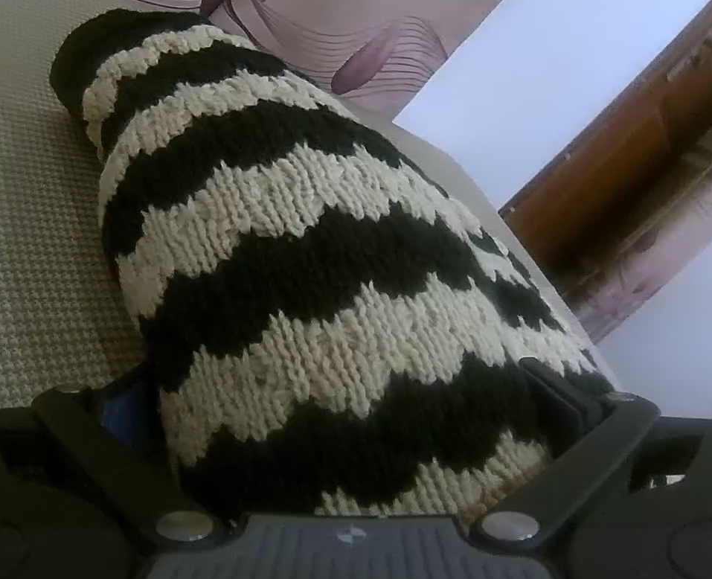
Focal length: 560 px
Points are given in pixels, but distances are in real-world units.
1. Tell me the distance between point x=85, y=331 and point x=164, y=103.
7.0 centimetres
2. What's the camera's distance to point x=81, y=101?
15.3 centimetres
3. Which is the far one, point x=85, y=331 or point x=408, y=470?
point x=85, y=331
